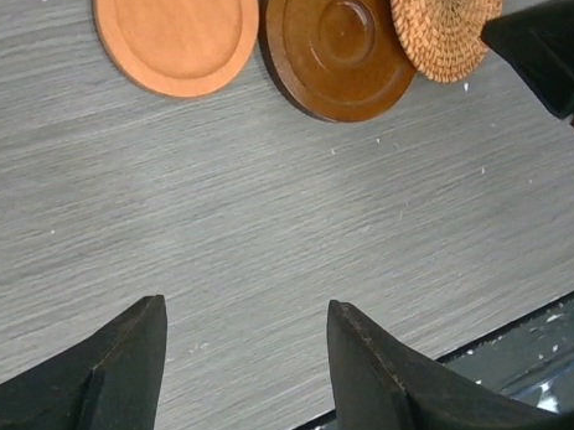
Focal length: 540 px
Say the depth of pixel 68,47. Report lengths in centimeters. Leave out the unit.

27.1

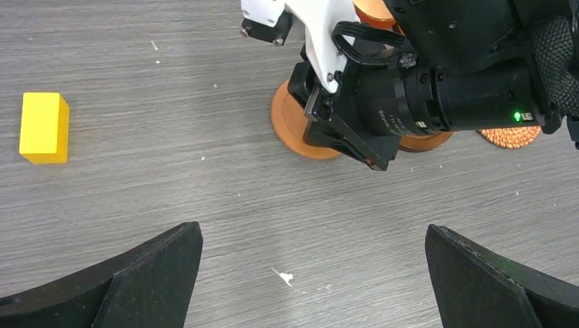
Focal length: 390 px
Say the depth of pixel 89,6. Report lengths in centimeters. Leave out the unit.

37.7

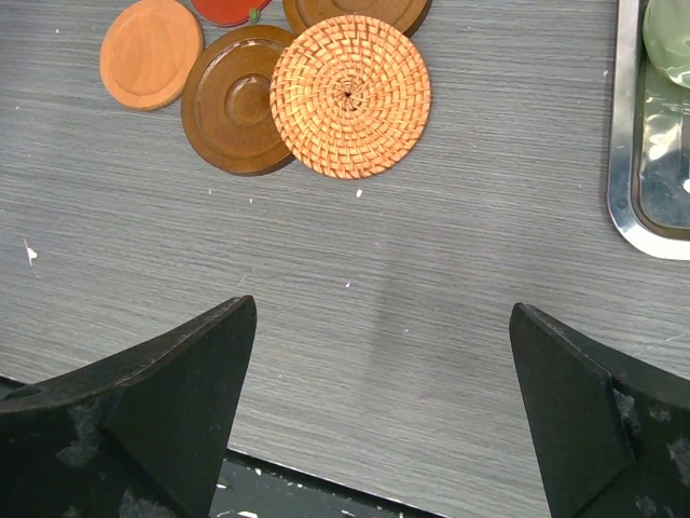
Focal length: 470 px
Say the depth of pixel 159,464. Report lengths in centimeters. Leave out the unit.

9.4

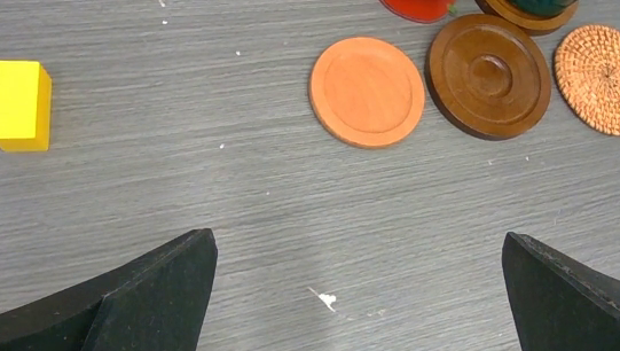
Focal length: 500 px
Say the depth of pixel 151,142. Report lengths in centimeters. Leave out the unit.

34.6

